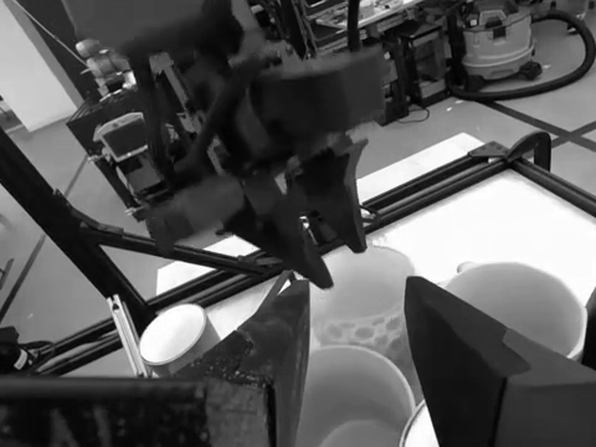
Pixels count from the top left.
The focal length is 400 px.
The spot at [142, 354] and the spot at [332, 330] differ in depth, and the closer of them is the spot at [332, 330].
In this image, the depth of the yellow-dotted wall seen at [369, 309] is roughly 29 cm.
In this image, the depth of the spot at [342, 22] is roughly 278 cm.
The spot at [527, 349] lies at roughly 6 cm from the camera.
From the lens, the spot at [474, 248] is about 59 cm away.
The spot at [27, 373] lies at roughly 70 cm from the camera.
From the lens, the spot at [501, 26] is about 241 cm away.
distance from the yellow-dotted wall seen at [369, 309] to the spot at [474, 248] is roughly 37 cm
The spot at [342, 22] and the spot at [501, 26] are 103 cm apart.
